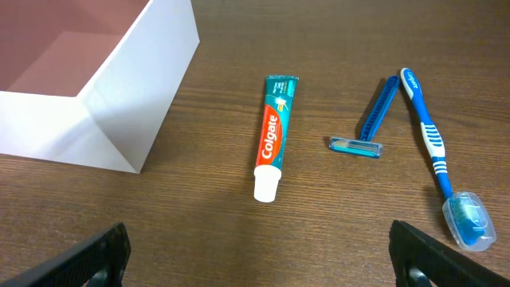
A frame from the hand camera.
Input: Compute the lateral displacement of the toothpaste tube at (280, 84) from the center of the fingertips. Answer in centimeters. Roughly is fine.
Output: right: 3 cm
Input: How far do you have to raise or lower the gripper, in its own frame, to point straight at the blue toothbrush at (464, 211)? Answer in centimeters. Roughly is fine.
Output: down: 4 cm
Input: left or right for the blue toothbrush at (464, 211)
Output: right
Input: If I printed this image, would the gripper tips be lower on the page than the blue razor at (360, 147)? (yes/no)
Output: yes
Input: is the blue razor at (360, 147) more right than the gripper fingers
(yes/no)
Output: yes
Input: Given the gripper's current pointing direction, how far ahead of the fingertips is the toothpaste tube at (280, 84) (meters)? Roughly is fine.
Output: roughly 0.19 m
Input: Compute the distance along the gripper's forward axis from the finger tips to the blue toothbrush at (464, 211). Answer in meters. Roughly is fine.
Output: roughly 0.07 m
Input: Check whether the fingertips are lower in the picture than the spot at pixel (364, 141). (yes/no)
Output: yes
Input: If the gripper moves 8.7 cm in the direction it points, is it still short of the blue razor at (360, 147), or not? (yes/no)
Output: yes
